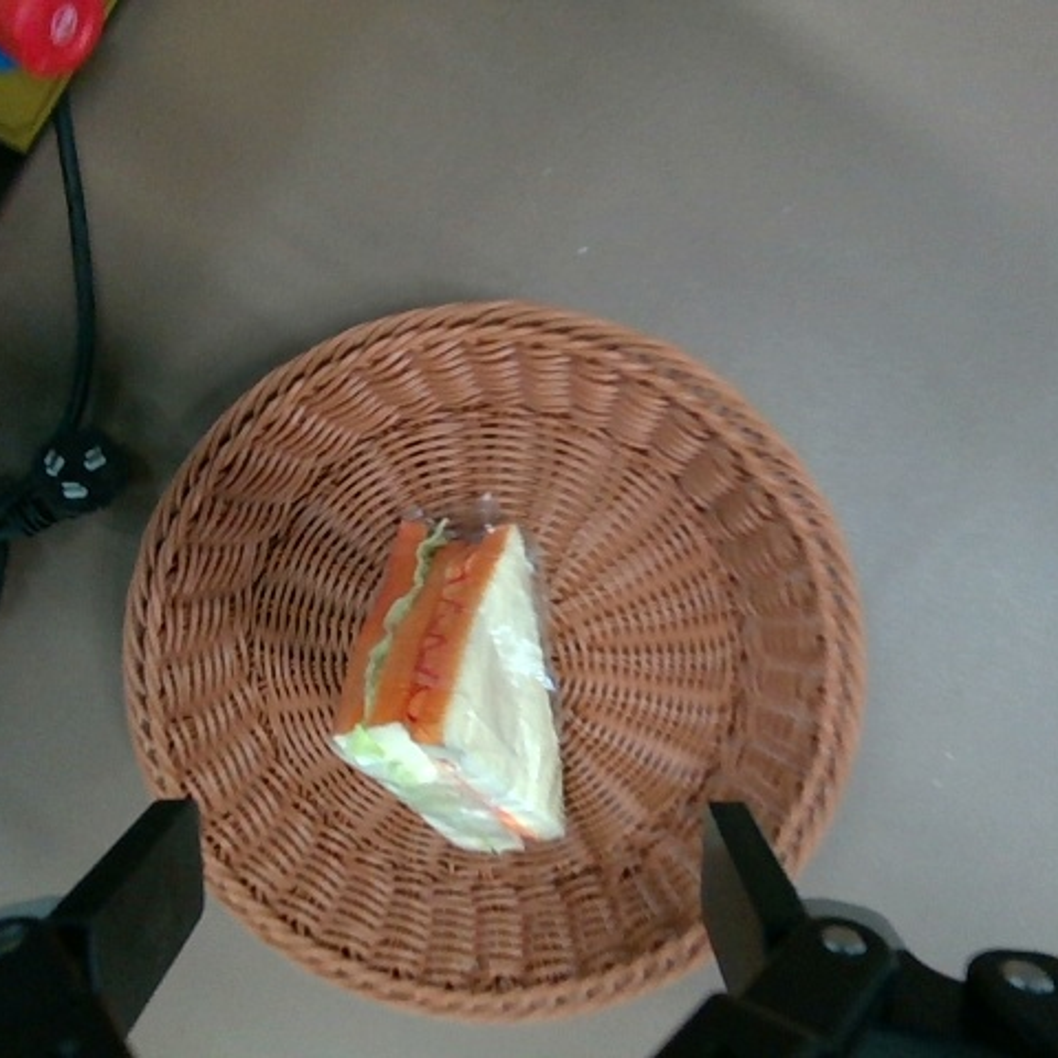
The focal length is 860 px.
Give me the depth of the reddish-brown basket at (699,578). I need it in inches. 14.5
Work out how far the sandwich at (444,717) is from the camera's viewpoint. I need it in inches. 10.2
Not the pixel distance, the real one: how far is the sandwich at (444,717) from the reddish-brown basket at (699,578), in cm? 15.3
